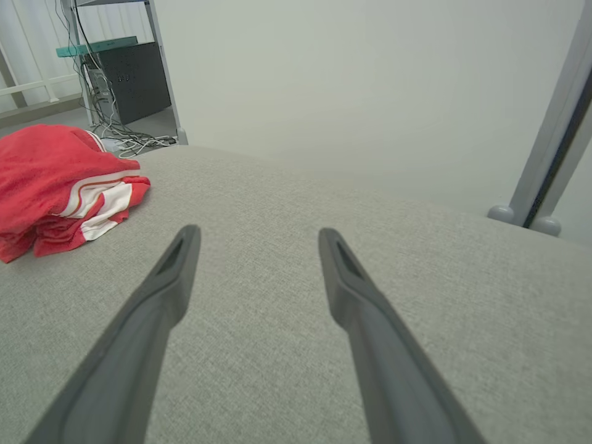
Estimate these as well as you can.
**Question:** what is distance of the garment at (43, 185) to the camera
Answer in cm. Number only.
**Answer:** 26.4

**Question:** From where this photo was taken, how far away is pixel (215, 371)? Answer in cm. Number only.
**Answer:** 18.8

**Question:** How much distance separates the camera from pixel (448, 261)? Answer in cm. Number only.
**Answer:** 27.6

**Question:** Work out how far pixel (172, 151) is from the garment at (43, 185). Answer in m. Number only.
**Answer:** 0.318

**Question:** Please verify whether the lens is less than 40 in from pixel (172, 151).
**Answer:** Yep

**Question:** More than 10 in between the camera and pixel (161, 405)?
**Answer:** Nope

